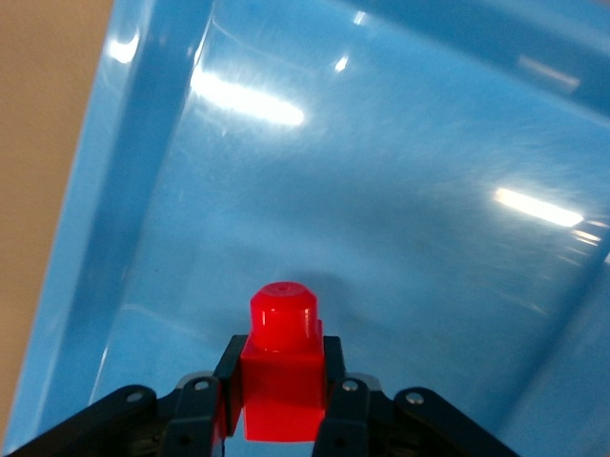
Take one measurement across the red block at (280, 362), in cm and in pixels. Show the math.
Physical size ≈ 3.1 cm
Endpoints: (240, 363), (324, 361)
Size in pixels = √((324 - 240)² + (363 - 361)²) = 84 px
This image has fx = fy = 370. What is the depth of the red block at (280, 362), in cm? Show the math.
Distance from the camera = focal length · physical size / size in pixels = 370 · 3.1 / 84 = 13.7 cm
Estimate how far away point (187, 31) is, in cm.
15.6
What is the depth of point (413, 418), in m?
0.101
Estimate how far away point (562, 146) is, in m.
0.166
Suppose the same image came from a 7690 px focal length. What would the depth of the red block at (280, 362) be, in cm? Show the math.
Distance from the camera = focal length · physical size / size in pixels = 7690 · 3.1 / 84 = 283.8 cm
